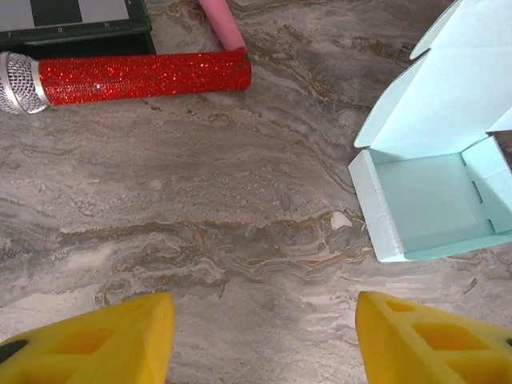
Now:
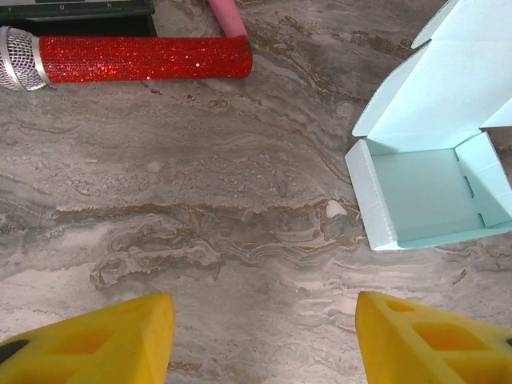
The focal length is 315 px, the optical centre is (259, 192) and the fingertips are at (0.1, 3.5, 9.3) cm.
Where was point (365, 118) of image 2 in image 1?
[367, 129]
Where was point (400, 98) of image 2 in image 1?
[402, 108]
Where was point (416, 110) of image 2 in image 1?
[419, 119]
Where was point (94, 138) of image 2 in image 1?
[95, 158]
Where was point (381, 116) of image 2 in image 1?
[383, 126]
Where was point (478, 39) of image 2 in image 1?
[479, 46]
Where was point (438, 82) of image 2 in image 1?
[441, 89]
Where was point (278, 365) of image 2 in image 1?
[285, 382]
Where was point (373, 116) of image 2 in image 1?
[375, 126]
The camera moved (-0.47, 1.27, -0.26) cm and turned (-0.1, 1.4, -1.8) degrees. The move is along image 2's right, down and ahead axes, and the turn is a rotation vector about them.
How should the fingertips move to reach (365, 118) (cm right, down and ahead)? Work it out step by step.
In image 1: (367, 129)
Lens distortion: small
Without the rotation = (367, 129) rotated by (0.1, -1.4, 1.8) degrees = (360, 132)
Parallax in y = 132 - 118 = 14 px
Pixels from centre = 132 - 192 = -60 px
Depth = (focal length · move down - pixels from centre · move ahead) / parallax = (315 · 1.27 - (-60) · (-0.26)) / 14 = (400.05 - 15.6) / 14 = 384.45 / 14 = 27.5 cm
Right of the camera = (x - centre x) · depth / focal length = (365 - 259) · 27.5 / 315 = 9.3 cm
Down from the camera = (y - centre y) · depth / focal length = (118 - 192) · 27.5 / 315 = -6.5 cm
Offset = (right, down, depth) - fingertips = (9.3, -6.5, 27.5) - (0.1, 3.5, 9.3) = (9.2, -10.0, 18.2) cm
Would the fingertips close on that exact spot? no
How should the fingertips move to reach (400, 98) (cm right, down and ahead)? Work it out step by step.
In image 1: (402, 108)
Lens distortion: small
Without the rotation = (402, 108) rotated by (0.1, -1.4, 1.8) degrees = (395, 113)
Parallax in y = 113 - 98 = 15 px
Pixels from centre = 113 - 192 = -79 px
Depth = (focal length · move down - pixels from centre · move ahead) / parallax = (315 · 1.27 - (-79) · (-0.26)) / 15 = (400.05 - 20.54) / 15 = 379.51 / 15 = 25.3 cm
Right of the camera = (x - centre x) · depth / focal length = (400 - 259) · 25.3 / 315 = 11.3 cm
Down from the camera = (y - centre y) · depth / focal length = (98 - 192) · 25.3 / 315 = -7.5 cm
Offset = (right, down, depth) - fingertips = (11.3, -7.5, 25.3) - (0.1, 3.5, 9.3) = (11.2, -11.0, 16.0) cm
Would the fingertips close on that exact spot? no
